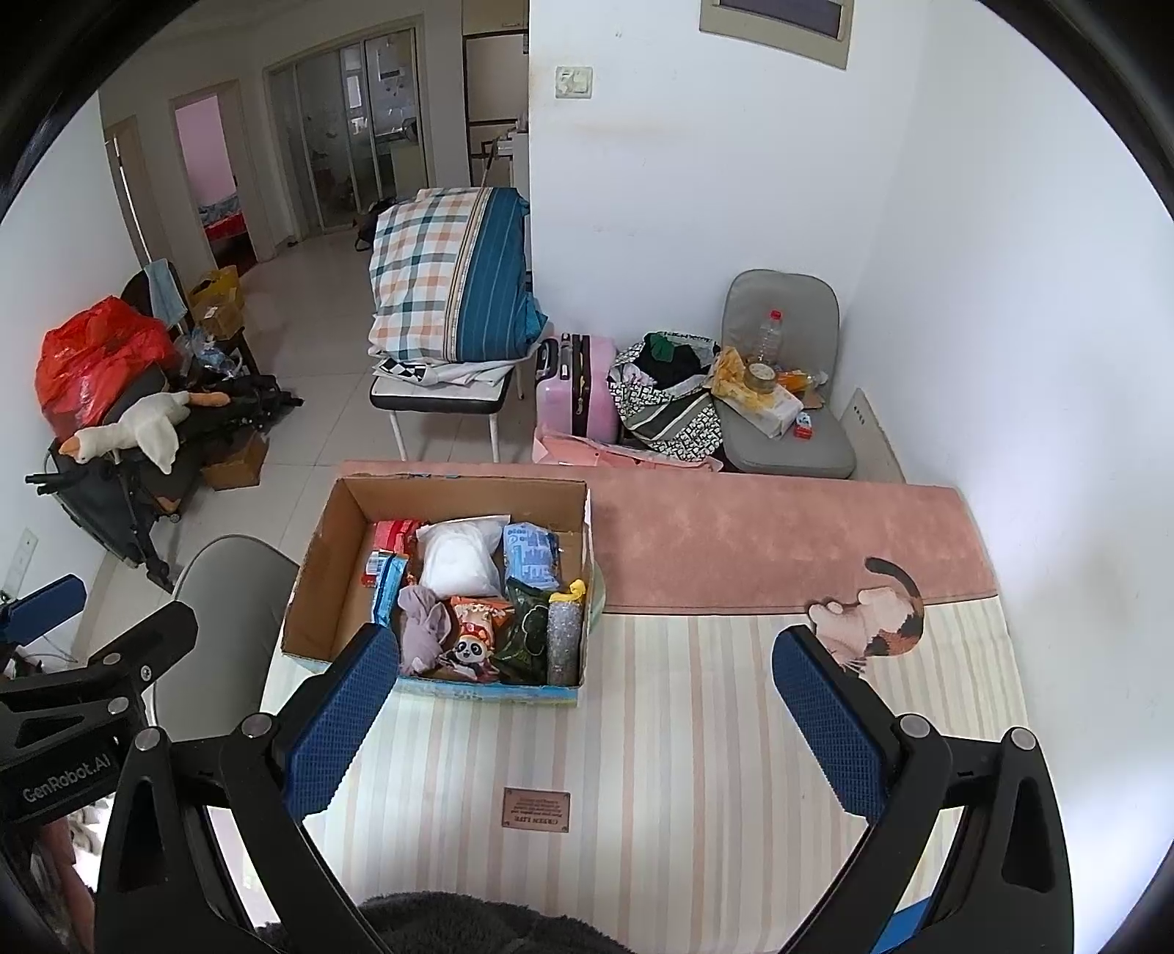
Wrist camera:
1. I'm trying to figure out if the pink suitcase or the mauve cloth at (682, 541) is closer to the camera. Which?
The mauve cloth
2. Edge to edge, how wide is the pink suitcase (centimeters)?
Roughly 19.1 cm
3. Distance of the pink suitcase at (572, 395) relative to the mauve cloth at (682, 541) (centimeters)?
Roughly 67.6 cm
